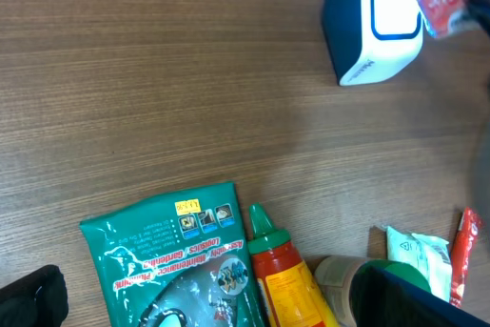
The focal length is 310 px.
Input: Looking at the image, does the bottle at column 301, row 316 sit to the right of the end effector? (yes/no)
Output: Yes
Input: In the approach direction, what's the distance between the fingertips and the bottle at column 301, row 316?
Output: Approx. 0.106 meters
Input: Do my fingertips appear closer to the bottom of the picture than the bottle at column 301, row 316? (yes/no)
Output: No
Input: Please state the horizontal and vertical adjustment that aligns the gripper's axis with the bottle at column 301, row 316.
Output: Right: 0.073 meters; down: 0.146 meters
